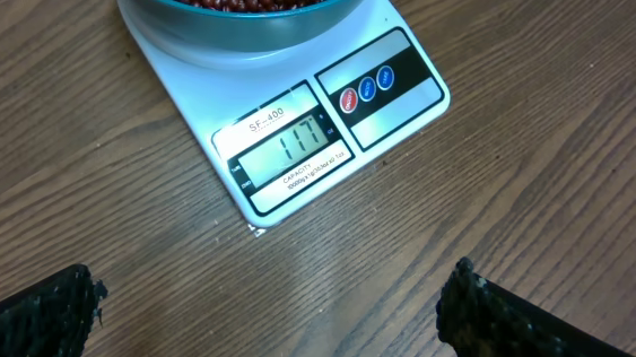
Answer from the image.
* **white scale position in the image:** (286, 122)
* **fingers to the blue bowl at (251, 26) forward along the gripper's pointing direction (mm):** 86
